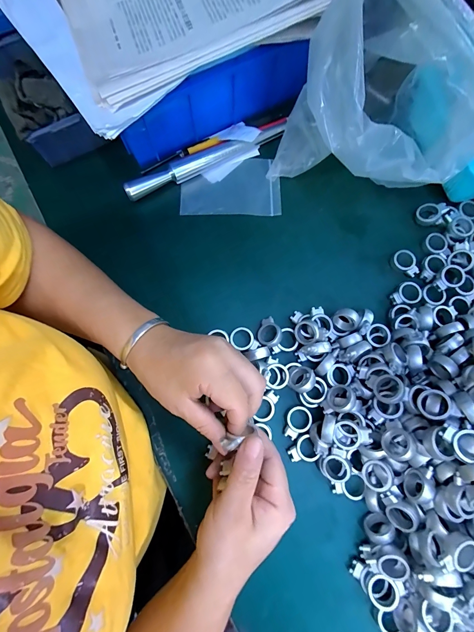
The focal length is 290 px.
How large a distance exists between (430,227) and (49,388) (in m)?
0.42

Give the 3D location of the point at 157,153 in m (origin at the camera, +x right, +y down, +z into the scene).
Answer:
(-0.100, -0.204, 0.370)

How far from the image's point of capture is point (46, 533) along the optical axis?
0.549 ft

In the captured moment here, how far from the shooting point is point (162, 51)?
10.94 inches

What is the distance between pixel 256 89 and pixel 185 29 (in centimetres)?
9.8

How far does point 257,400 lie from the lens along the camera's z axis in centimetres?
23.5

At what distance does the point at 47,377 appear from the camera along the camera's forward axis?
0.19 meters

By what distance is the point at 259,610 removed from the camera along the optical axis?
0.903 feet

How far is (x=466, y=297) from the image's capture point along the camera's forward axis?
1.093ft

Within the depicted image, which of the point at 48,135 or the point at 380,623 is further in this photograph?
the point at 48,135

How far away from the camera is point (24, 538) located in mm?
156

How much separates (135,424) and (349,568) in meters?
0.24

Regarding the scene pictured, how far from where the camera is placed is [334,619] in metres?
0.28

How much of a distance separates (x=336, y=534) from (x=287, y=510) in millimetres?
115

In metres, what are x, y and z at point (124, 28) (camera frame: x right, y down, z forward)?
(-0.112, -0.287, 0.293)

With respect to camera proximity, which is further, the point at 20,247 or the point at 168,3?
the point at 168,3

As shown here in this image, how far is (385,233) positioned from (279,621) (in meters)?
0.42

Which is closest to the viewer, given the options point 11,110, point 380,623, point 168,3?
point 380,623

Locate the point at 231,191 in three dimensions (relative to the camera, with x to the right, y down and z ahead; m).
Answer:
(-0.007, -0.157, 0.371)

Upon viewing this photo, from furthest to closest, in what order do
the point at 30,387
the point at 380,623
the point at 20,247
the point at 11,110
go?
the point at 11,110 > the point at 380,623 > the point at 20,247 > the point at 30,387

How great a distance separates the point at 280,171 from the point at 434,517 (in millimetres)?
389

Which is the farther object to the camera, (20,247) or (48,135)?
(48,135)

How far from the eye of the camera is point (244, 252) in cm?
35.4
